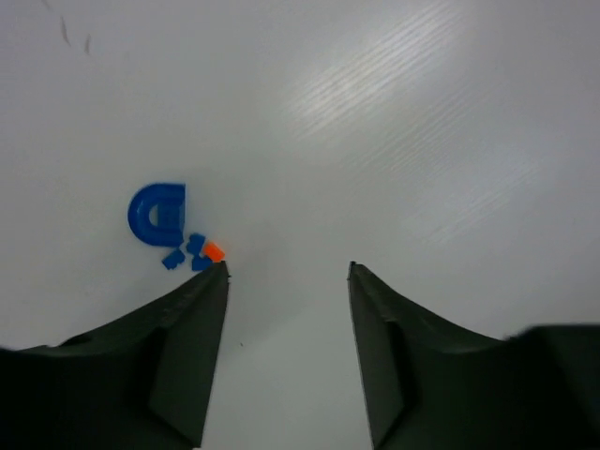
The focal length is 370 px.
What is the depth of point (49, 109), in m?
0.267
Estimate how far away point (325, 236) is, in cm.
30.3
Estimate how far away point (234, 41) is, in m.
0.268
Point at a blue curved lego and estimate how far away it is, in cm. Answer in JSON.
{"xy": [165, 196], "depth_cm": 27.7}
